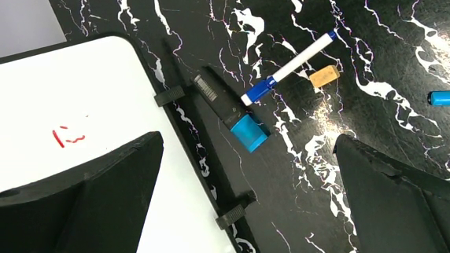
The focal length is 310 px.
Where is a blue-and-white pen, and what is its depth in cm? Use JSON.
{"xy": [264, 86], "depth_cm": 30.8}
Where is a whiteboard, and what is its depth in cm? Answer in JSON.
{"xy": [75, 101], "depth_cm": 28.9}
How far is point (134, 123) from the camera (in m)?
0.311
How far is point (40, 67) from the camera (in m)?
0.282
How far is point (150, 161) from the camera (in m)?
0.132
